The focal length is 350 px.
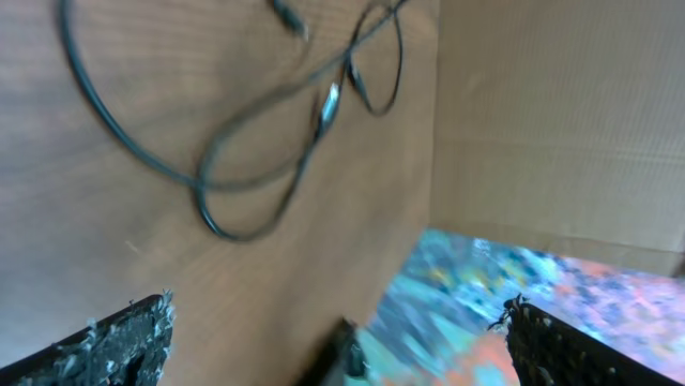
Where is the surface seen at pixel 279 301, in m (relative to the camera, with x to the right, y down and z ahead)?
(-0.058, 0.099, 0.318)

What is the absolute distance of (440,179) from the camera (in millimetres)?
749

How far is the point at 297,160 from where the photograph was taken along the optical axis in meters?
0.310

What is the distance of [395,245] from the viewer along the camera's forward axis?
0.593 metres

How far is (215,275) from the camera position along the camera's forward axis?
0.244 metres

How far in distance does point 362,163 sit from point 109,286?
0.986 feet

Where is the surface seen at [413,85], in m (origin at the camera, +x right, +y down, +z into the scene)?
(0.113, -0.174, 0.560)

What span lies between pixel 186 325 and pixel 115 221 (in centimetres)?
8.9

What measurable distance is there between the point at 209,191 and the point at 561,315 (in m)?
0.805

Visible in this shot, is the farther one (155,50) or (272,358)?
(272,358)

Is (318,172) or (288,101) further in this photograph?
(318,172)

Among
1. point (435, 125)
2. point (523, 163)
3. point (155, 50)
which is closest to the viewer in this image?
point (155, 50)

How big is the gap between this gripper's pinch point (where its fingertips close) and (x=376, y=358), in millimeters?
1105

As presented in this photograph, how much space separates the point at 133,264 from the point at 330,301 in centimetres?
25.5

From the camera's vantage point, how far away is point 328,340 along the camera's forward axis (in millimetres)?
417

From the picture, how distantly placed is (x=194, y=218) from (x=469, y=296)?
0.774 m

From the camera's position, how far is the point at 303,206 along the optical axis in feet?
1.081

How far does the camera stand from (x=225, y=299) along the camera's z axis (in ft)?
0.841

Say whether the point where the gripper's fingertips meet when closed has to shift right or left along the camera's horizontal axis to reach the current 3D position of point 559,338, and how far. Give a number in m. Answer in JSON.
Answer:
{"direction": "right", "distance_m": 0.047}

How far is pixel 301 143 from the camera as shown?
0.312 meters

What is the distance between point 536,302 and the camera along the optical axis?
0.763 metres

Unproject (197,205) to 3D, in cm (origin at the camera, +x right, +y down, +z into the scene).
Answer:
(-9.4, 0.8, 22.2)

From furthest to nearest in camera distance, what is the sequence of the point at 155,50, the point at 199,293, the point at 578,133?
the point at 578,133 → the point at 199,293 → the point at 155,50

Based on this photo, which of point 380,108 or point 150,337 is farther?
point 380,108

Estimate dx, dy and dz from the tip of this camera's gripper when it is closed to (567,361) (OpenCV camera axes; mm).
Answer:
(47, 1, -25)

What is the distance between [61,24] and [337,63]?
23.8cm

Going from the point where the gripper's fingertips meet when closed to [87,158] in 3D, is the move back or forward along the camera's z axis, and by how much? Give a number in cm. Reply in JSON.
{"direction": "forward", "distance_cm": 6.8}
